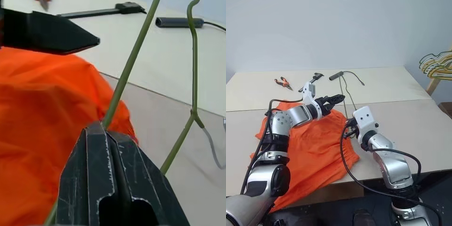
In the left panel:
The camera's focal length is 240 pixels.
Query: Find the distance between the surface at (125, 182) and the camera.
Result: Measured from the camera, the surface at (125, 182) is 65 mm away.
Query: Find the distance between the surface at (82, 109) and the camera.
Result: Measured from the camera, the surface at (82, 109) is 230 mm away.
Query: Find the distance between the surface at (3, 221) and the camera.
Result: Measured from the camera, the surface at (3, 221) is 147 mm away.
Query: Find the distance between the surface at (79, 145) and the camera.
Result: Measured from the camera, the surface at (79, 145) is 78 mm away.
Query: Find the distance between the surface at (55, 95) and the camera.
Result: Measured from the camera, the surface at (55, 95) is 223 mm away.
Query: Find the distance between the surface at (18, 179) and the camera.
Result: Measured from the camera, the surface at (18, 179) is 171 mm away.
